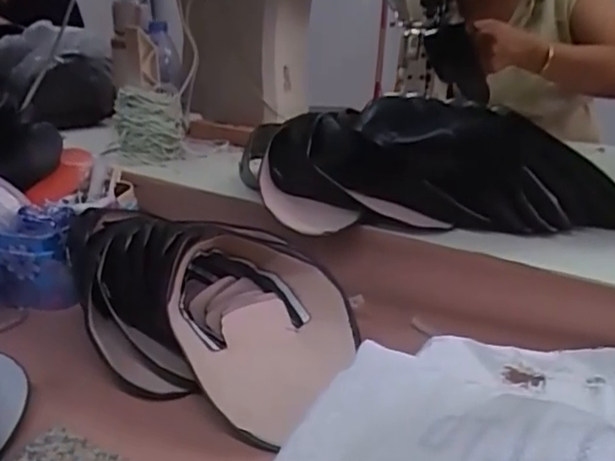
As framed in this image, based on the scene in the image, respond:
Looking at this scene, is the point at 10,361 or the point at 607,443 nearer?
the point at 607,443

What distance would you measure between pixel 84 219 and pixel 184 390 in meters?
0.310

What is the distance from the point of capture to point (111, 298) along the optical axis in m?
0.687

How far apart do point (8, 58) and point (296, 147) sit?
102.4cm

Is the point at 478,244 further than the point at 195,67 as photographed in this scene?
No

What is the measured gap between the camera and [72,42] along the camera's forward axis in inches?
55.94

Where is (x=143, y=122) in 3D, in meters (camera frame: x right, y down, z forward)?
(-0.259, -0.170, 1.017)

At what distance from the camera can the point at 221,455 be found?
1.805 feet

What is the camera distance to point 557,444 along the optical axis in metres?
0.334

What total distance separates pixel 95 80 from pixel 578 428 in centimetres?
123.9

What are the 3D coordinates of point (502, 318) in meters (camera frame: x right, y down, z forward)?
(0.201, 0.091, 0.654)

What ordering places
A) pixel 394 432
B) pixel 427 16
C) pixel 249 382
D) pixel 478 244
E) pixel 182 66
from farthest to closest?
pixel 182 66
pixel 427 16
pixel 478 244
pixel 249 382
pixel 394 432

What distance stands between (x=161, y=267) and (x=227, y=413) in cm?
19.7

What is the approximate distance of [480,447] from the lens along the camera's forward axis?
35.2cm

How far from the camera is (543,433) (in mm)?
341

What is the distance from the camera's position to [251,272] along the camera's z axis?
70.0 cm

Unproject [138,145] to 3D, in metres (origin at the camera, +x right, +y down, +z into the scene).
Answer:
(-0.272, -0.137, 1.041)

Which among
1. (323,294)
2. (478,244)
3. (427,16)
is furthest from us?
(427,16)

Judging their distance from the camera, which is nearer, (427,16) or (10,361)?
(10,361)

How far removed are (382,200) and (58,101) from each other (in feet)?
2.956

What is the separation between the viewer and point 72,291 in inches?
30.85

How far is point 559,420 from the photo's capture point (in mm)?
343

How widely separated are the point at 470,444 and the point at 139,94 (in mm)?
814
